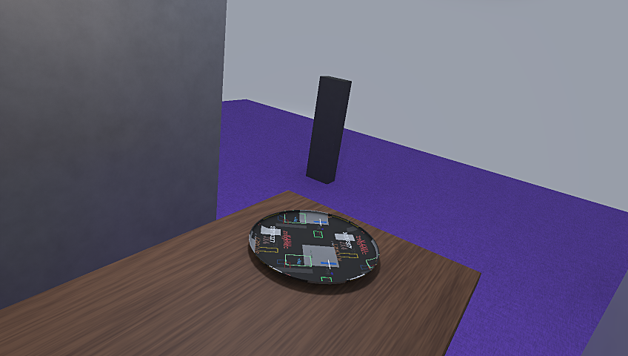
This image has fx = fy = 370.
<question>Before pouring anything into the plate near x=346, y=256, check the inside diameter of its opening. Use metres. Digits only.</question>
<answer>0.26</answer>
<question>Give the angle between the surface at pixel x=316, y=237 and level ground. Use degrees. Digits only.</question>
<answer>0</answer>
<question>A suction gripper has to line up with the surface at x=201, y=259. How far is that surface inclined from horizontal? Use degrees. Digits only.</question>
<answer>0</answer>
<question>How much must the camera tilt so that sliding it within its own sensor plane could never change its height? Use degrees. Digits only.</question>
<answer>68</answer>
